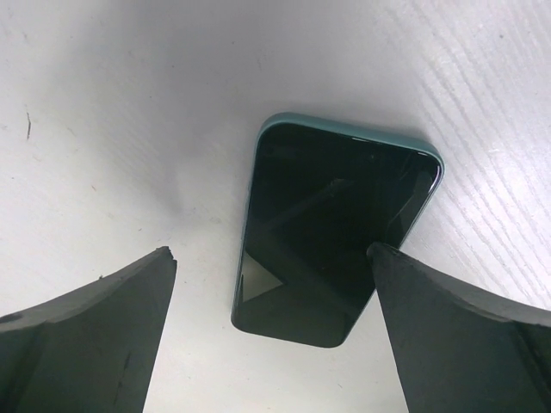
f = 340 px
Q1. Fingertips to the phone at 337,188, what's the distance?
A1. 4.0 cm

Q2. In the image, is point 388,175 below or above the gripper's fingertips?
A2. above

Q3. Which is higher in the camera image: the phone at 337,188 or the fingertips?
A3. the phone at 337,188

